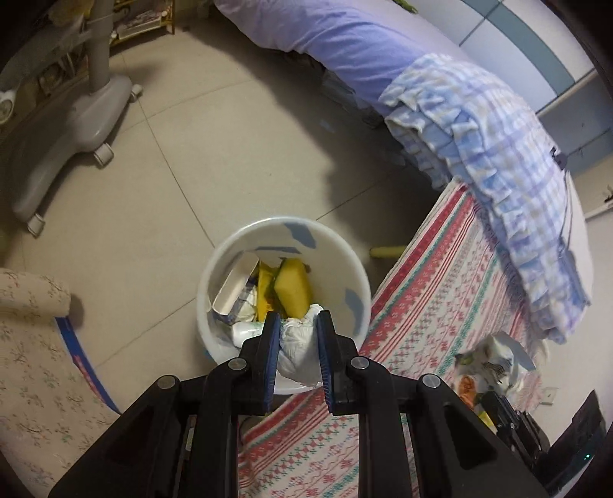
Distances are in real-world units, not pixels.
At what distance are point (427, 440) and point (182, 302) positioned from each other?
50.7 centimetres

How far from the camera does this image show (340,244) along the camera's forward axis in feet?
0.815

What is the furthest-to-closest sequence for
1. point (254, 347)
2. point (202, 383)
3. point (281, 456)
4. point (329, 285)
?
point (329, 285) → point (281, 456) → point (254, 347) → point (202, 383)

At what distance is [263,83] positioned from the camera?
657 mm

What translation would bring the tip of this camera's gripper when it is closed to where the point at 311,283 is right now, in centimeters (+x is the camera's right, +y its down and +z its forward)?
(1.7, 0.1, 20.7)

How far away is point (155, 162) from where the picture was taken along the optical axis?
502mm

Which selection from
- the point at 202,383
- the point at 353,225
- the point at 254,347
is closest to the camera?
the point at 202,383

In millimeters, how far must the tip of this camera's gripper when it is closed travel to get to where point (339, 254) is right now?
140

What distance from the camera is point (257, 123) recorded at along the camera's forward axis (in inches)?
23.92

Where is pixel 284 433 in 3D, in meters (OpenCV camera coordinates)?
(-0.018, 0.199, 0.213)

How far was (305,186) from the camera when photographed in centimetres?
60.0

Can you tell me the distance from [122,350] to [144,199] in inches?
14.42

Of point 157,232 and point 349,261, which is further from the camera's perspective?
point 157,232

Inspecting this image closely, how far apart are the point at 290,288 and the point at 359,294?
0.315 feet

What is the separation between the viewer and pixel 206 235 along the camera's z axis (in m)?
0.505

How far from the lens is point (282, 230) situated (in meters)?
0.255

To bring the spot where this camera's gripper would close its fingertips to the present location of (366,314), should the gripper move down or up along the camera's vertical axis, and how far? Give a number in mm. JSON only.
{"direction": "down", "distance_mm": 26}

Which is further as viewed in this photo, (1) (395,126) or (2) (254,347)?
(1) (395,126)

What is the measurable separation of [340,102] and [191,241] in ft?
2.255

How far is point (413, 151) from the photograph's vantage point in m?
0.441

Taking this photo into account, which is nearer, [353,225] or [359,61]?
[359,61]

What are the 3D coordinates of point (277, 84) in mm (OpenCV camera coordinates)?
(-78, -626, 673)

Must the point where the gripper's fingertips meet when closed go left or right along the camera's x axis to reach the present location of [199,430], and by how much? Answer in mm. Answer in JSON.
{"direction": "left", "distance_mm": 26}

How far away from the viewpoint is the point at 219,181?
0.538 metres

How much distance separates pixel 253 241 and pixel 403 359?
0.719 ft

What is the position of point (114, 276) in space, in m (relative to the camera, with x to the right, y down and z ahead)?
(-0.431, 0.042, 0.422)

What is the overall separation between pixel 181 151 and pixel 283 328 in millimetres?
603
